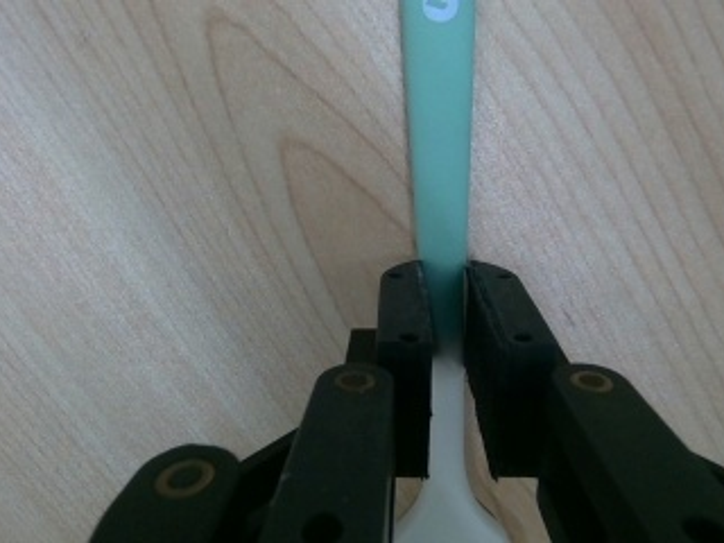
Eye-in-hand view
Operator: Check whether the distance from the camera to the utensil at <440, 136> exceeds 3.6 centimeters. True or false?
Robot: true
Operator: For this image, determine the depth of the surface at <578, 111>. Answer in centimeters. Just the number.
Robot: 10.2
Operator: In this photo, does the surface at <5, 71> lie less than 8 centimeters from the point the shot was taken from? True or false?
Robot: false
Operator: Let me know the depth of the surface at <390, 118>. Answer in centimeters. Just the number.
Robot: 10.3
